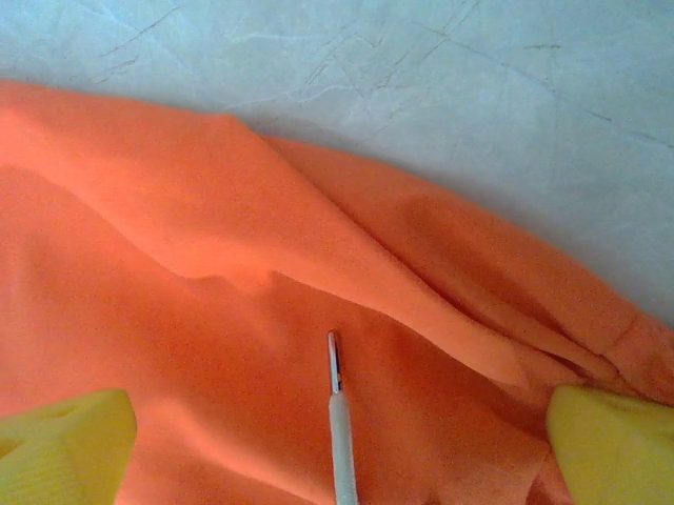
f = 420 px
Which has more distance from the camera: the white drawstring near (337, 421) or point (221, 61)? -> point (221, 61)
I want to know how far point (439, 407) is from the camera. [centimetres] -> 10.4
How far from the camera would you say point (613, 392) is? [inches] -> 3.3
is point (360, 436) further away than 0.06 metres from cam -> yes
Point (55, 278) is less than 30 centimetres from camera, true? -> yes
